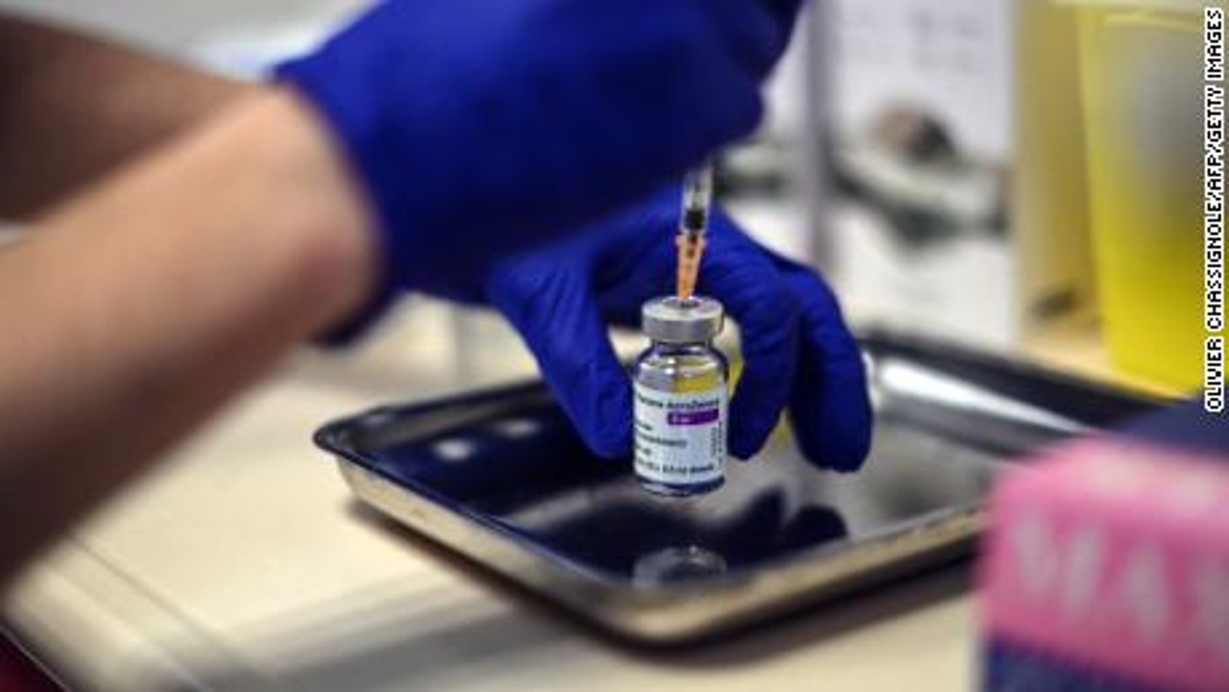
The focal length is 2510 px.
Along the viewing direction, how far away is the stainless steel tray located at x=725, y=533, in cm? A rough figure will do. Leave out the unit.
62

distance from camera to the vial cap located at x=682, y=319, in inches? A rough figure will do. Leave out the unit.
24

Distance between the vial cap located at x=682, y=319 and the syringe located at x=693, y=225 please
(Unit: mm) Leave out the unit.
29

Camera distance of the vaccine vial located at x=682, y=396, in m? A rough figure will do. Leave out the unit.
0.61

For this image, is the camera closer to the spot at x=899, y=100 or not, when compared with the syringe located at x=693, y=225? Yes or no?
No

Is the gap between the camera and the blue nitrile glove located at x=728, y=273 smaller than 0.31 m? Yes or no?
No

